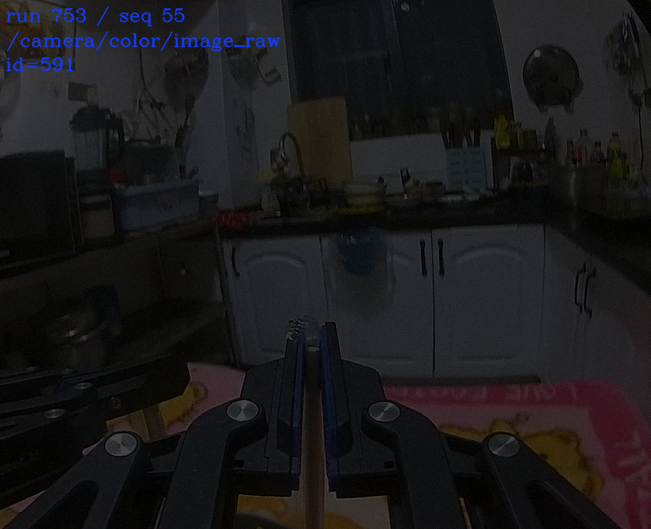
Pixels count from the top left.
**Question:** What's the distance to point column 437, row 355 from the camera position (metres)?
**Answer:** roughly 1.43 m

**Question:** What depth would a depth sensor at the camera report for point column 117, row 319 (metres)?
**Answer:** roughly 1.21 m

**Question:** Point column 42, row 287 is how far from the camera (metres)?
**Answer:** roughly 1.11 m

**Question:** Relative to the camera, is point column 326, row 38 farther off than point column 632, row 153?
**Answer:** yes

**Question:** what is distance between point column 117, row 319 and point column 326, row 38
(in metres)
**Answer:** roughly 1.82 m

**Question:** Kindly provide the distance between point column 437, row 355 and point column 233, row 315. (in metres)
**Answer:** roughly 0.86 m

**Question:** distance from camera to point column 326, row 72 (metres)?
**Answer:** roughly 2.00 m

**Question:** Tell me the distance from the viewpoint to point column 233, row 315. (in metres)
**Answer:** roughly 1.63 m

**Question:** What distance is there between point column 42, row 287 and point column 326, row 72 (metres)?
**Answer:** roughly 1.79 m

